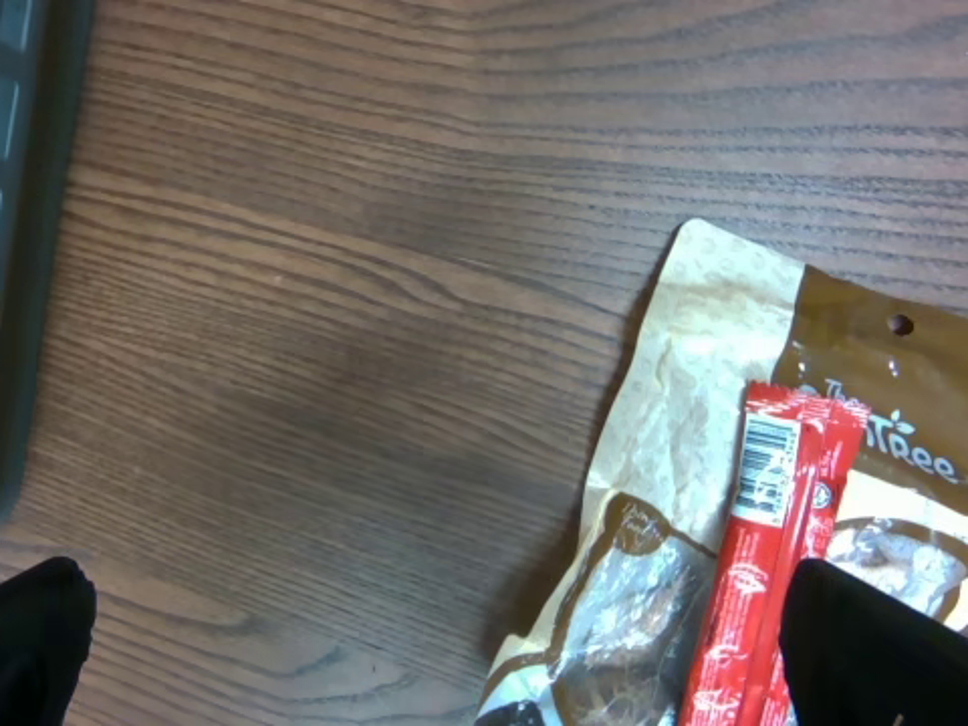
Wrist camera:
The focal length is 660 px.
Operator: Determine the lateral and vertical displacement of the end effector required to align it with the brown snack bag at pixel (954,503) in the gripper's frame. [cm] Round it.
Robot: Right by 17 cm, down by 6 cm
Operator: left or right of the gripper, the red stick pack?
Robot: Right
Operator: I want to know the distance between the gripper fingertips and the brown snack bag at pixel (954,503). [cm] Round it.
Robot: 20 cm
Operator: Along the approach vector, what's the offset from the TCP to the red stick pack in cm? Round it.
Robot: 10 cm
